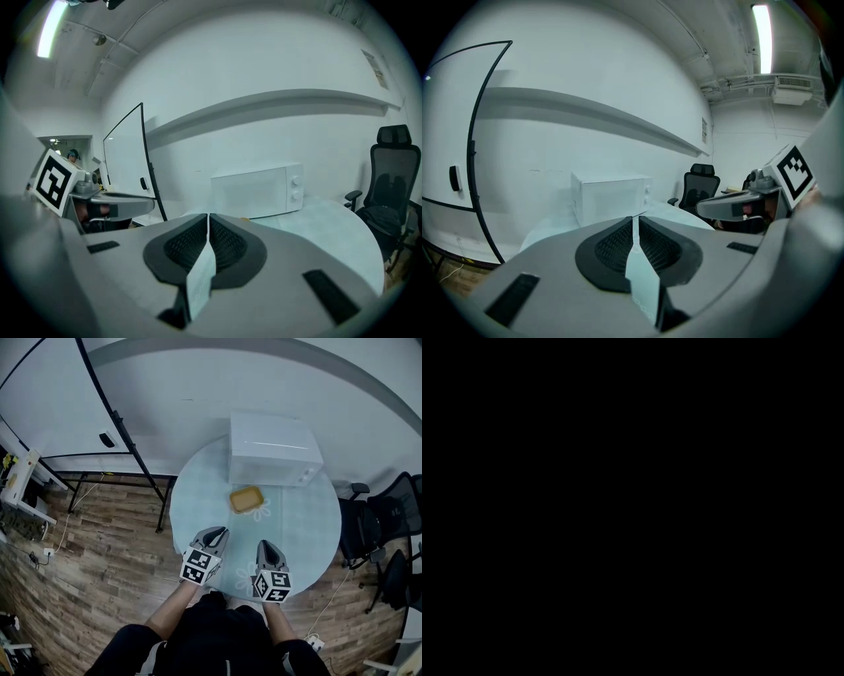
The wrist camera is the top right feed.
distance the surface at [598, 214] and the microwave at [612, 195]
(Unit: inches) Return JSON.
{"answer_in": 4.3}
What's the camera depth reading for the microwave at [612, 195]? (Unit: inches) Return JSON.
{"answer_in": 18.0}
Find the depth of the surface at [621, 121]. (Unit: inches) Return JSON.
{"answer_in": 34.3}
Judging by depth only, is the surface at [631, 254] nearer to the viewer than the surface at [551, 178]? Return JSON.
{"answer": true}
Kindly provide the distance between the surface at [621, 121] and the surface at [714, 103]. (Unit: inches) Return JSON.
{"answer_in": 123.1}
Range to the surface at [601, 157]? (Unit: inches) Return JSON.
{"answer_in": 31.6}
